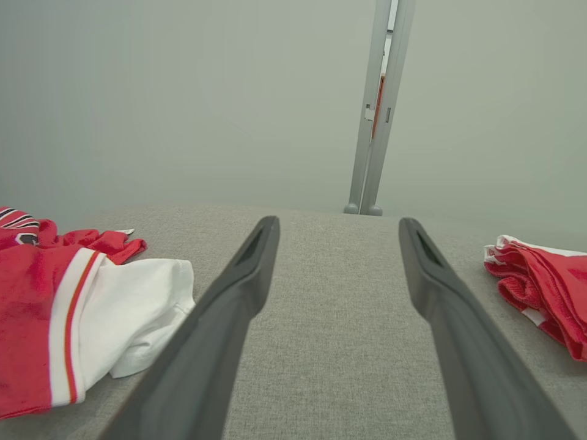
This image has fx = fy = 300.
Query: Which is farther away in this picture, the spot at (x=454, y=293) or the spot at (x=483, y=214)?
Result: the spot at (x=483, y=214)
Query: Which is farther away in this picture, the spot at (x=149, y=349) or the spot at (x=82, y=172)?
Result: the spot at (x=82, y=172)
Query: Which is farther away in this picture, the spot at (x=515, y=222) or the spot at (x=468, y=242)?
Result: the spot at (x=515, y=222)
